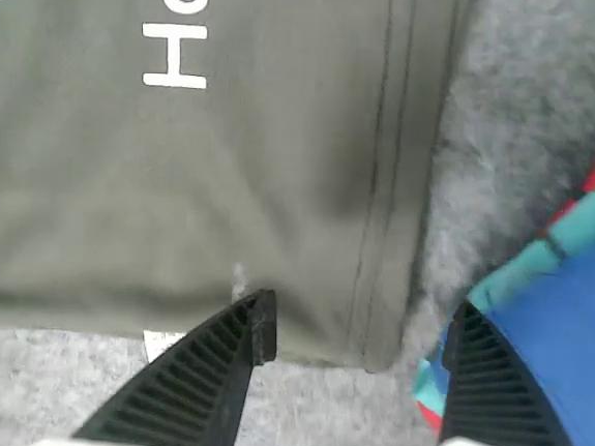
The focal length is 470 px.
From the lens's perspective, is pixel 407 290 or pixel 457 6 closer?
pixel 457 6

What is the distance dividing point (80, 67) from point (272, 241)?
83 millimetres

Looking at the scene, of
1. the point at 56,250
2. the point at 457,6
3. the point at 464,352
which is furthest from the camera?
the point at 56,250

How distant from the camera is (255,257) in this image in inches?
6.74

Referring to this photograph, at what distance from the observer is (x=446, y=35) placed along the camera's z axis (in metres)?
0.139

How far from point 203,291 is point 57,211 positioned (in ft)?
0.193

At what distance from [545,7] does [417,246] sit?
0.082 m

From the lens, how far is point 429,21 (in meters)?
0.137

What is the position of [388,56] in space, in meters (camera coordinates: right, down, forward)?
(0.027, -0.050, 0.142)

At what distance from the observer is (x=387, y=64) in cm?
14.2

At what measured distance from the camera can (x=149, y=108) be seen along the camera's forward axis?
0.150 meters

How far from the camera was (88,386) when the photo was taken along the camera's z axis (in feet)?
0.652

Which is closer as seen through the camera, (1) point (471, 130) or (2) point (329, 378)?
(1) point (471, 130)

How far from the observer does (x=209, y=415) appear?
87mm

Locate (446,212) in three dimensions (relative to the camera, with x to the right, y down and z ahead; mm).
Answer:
(51, -4, 161)

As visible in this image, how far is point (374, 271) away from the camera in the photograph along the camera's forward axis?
0.171m

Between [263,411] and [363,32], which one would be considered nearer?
[363,32]

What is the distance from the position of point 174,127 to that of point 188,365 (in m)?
0.083

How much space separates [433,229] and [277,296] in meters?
0.062

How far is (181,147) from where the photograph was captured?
0.155 metres

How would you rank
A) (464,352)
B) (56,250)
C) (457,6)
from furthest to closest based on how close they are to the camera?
(56,250)
(457,6)
(464,352)

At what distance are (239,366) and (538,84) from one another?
0.119 metres

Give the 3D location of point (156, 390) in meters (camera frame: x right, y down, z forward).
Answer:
(-0.027, 0.032, 0.091)
